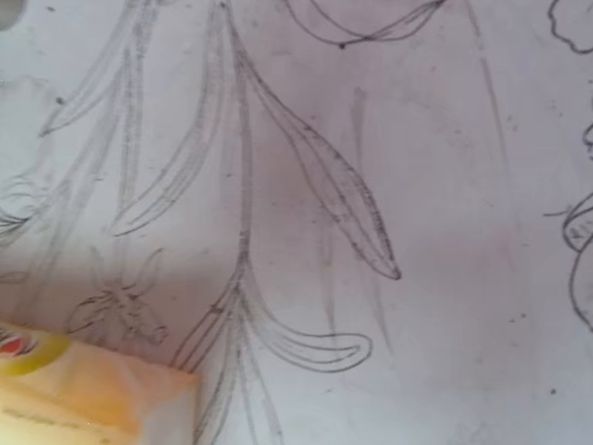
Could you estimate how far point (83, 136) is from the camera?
18 cm
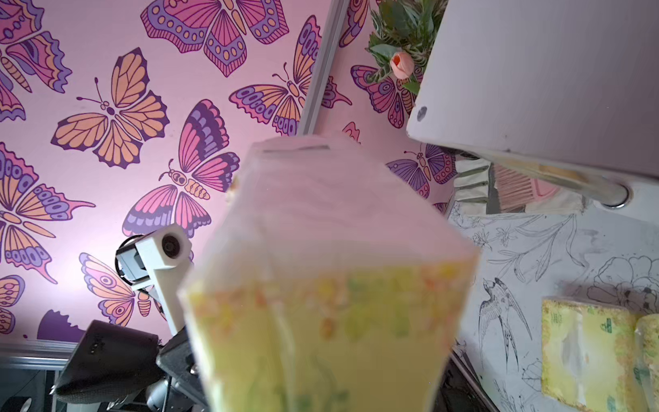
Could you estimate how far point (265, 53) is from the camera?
55 cm
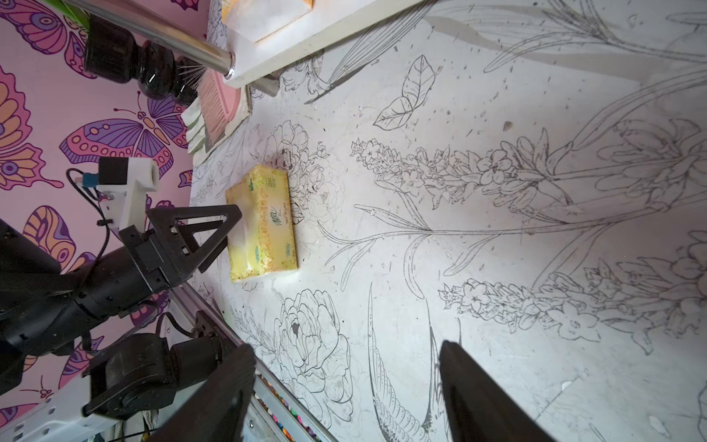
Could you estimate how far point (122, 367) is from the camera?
30 cm
